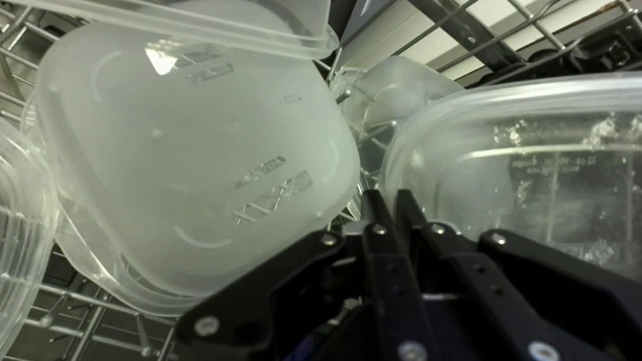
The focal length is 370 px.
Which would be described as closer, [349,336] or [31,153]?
[349,336]

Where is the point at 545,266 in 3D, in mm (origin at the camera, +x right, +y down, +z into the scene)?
(64, 24, 106)

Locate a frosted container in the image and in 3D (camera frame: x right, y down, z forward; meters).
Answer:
(201, 150), at (-0.057, -0.015, 0.172)

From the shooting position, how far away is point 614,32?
269 mm

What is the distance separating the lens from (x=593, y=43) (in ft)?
0.911

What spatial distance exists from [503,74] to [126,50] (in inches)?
11.40

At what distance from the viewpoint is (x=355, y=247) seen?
0.413ft

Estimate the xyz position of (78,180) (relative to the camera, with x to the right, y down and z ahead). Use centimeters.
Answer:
(-10.1, 0.0, 15.2)

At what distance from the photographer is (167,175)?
0.164 metres

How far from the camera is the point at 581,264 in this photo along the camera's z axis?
0.107 m

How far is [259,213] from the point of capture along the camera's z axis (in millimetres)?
177

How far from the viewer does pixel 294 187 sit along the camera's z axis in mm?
189

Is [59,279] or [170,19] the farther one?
[59,279]

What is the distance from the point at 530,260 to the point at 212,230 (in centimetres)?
12.5

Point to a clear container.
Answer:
(526, 201)

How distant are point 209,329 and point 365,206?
86mm

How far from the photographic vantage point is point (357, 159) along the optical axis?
21.8cm

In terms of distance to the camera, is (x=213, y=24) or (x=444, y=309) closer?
(x=444, y=309)

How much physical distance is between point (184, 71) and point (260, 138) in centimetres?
4.7
